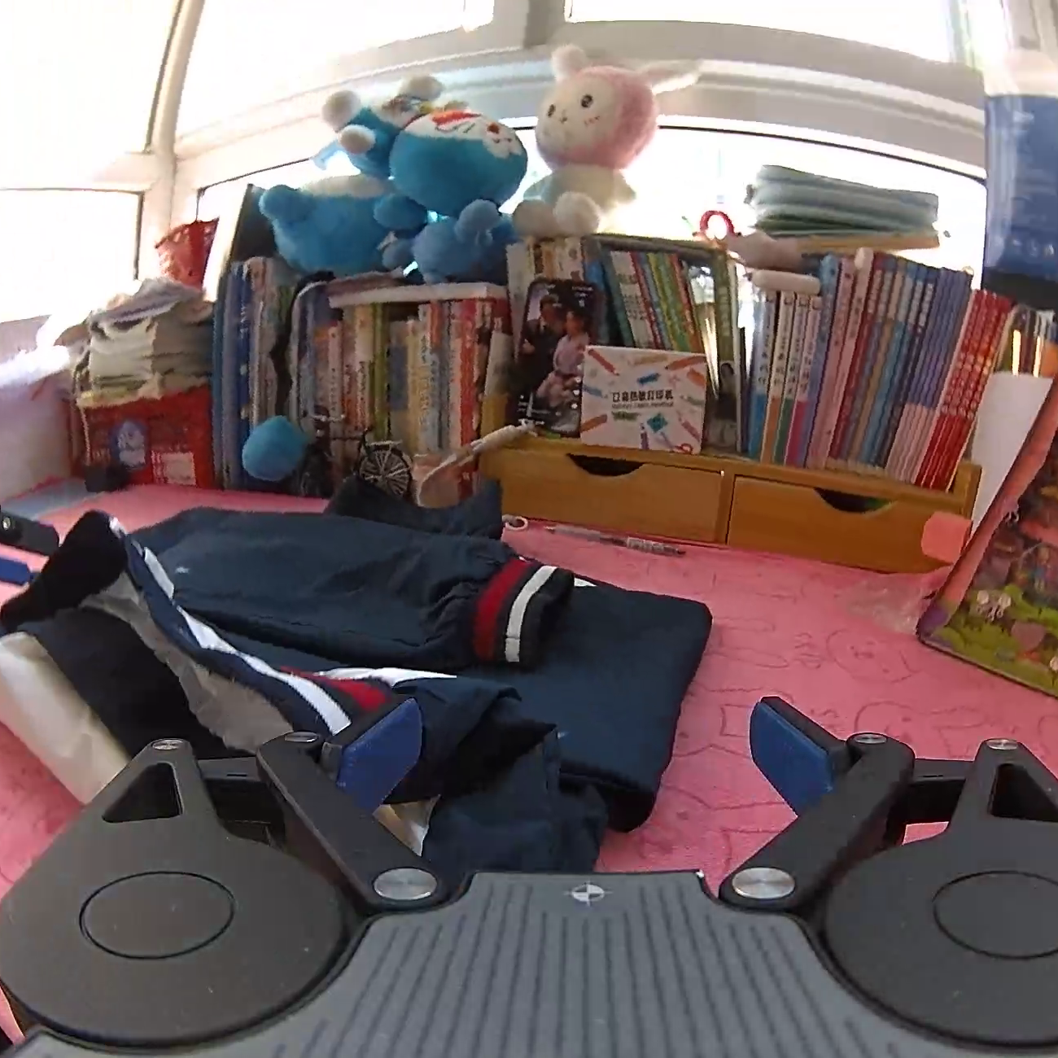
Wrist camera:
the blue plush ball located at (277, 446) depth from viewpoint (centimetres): 62.1
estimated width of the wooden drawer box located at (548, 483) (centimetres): 6.8
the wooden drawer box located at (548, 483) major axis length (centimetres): 24.0
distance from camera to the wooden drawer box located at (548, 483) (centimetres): 60.0
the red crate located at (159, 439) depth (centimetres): 66.3
